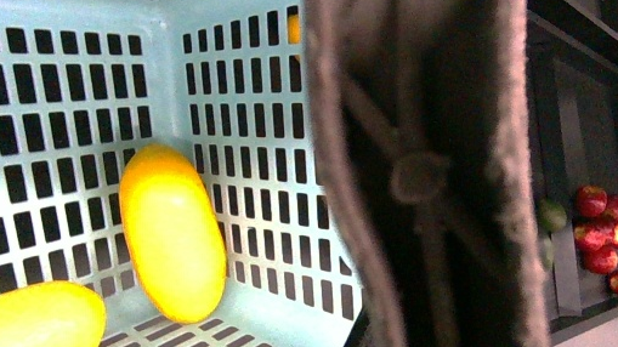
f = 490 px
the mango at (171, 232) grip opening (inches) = 2.1
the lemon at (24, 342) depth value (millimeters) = 237
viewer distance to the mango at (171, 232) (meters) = 0.280
